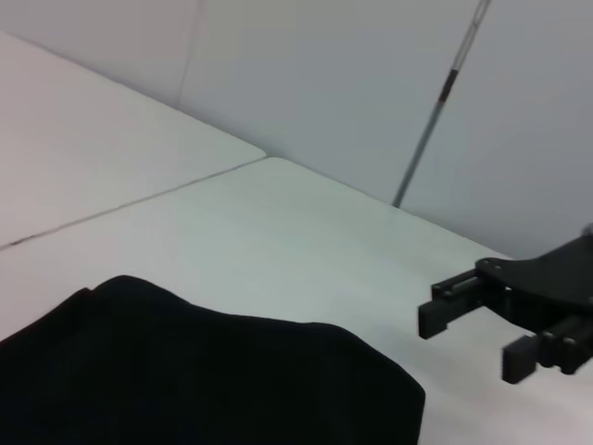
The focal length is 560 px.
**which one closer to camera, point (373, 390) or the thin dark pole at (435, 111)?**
Point (373, 390)

